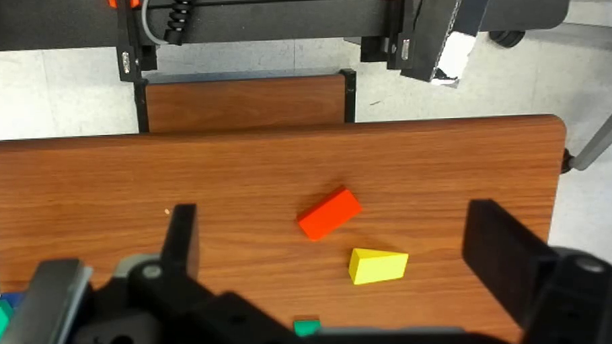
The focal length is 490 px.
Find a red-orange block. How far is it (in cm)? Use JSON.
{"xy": [330, 213], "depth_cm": 50.1}
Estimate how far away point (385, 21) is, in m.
0.495
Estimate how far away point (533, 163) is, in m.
0.503
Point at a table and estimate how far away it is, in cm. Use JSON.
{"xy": [89, 191], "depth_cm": 49.9}
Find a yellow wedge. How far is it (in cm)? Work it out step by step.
Location: (378, 266)
Endpoints: (348, 266), (405, 266)
Apparent size = 405 - 348 = 57 px
Physical size ≈ 6.2 cm
Depth = focal length · physical size / apparent size = 490 · 6.2 / 57 = 53.3 cm
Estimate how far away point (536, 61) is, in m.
1.261
